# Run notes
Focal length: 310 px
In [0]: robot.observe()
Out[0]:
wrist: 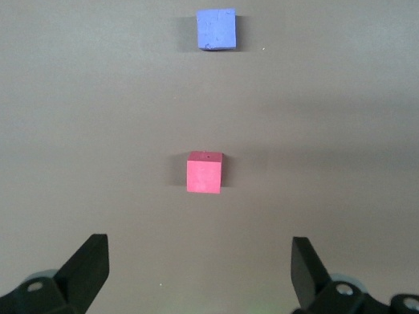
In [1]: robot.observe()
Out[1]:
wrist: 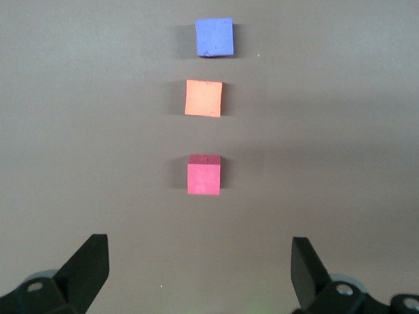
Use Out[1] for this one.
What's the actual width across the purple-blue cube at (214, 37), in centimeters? 6.2 centimetres
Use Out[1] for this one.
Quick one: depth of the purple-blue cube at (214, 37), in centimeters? 52.0 centimetres from the camera.
